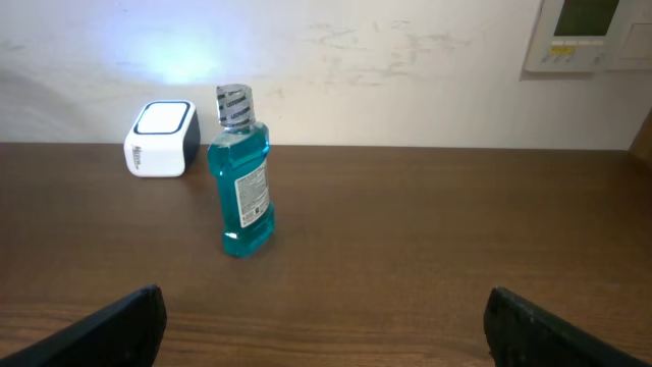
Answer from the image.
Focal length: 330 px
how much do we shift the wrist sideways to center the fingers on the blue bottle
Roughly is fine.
8 cm left, more or less.
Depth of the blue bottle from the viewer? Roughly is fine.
I'd say 30 cm.
